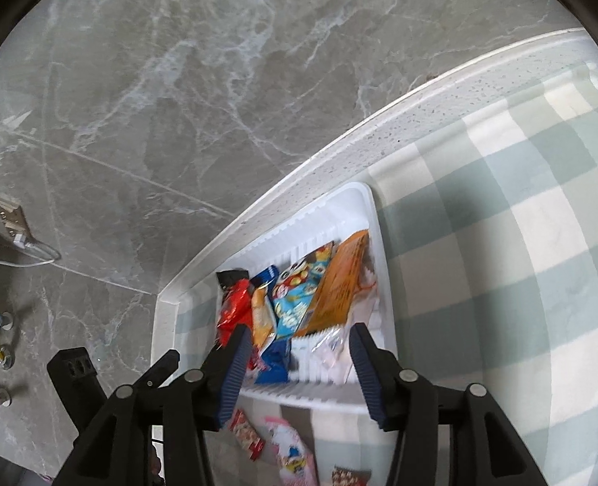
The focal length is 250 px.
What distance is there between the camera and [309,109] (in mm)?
190

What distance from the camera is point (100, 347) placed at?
1.405 ft

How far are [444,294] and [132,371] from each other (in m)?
0.685

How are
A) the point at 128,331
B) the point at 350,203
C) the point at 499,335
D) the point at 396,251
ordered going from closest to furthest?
1. the point at 499,335
2. the point at 396,251
3. the point at 350,203
4. the point at 128,331

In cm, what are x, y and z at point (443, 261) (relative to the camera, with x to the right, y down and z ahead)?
(11.0, 1.2, 16.5)

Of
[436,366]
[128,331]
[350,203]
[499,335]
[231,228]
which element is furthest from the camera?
[128,331]

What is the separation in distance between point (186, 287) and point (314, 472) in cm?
45.2

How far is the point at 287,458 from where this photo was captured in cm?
16.6

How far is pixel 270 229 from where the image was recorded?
0.322 meters

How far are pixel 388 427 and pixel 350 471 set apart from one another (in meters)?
0.168

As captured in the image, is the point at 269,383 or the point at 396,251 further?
the point at 269,383

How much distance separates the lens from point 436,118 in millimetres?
173

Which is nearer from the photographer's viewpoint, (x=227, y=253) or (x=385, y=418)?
(x=385, y=418)

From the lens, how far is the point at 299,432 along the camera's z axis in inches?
7.83

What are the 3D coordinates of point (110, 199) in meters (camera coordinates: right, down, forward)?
(-0.256, -0.065, 0.259)

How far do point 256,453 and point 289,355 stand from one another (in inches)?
5.94

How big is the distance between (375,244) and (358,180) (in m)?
0.082

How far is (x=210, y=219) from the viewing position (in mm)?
324

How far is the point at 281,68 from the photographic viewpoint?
0.507ft

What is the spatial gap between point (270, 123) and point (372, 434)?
28.2 centimetres

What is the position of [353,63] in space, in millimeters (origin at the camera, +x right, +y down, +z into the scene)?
(41, -141, 150)

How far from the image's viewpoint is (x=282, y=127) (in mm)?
206

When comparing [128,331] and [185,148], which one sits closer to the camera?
[185,148]
